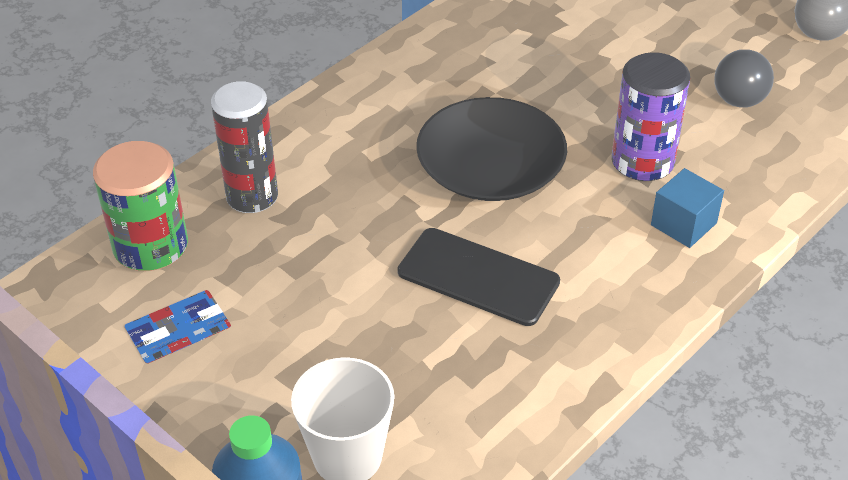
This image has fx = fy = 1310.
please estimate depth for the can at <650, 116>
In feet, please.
The range from the camera to the can at <650, 116> is 4.2 ft.
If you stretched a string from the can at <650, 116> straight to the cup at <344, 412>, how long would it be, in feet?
A string stretched from the can at <650, 116> to the cup at <344, 412> would measure 1.4 ft.
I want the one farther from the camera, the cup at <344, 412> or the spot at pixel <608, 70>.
Checking the cup at <344, 412> against the spot at pixel <608, 70>, the farther from the camera turns out to be the spot at pixel <608, 70>.
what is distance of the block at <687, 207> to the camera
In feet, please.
Measured from the camera, the block at <687, 207> is 4.1 ft away.
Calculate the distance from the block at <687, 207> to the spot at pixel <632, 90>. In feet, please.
In the real scene, the block at <687, 207> and the spot at pixel <632, 90> are separated by 0.4 ft, point to point.
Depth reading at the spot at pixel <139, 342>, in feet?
The camera's distance to the spot at pixel <139, 342> comes out to 4.0 ft.
